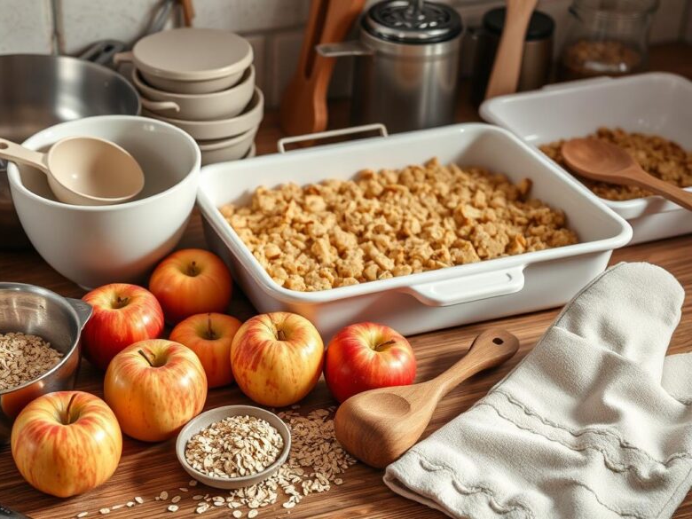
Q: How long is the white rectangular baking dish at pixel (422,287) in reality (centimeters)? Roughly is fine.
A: That's around 39 cm.
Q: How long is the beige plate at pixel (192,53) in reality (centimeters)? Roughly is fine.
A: That's around 12 cm.
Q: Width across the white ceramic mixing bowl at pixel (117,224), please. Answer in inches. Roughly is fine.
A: roughly 7 in
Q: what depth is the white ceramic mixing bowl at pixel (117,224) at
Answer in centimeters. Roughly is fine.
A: Close to 141 cm.
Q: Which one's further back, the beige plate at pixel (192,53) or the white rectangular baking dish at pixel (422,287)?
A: the beige plate
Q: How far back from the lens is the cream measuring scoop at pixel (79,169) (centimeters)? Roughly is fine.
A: Roughly 150 cm from the viewpoint.
